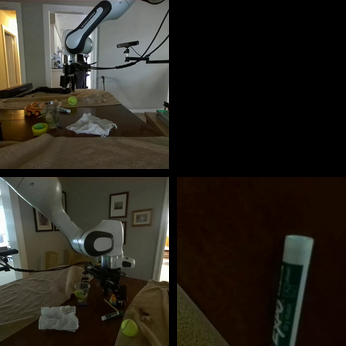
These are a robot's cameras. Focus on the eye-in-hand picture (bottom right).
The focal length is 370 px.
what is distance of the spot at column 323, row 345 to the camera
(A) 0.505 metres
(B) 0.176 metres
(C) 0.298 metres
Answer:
C
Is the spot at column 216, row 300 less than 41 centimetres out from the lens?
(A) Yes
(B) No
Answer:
A
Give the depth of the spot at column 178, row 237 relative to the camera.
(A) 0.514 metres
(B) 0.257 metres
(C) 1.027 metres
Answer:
B
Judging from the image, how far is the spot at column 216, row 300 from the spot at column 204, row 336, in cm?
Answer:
3.0 centimetres
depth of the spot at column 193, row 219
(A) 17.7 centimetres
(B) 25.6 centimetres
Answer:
B
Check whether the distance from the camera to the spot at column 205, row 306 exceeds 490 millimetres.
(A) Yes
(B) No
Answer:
B
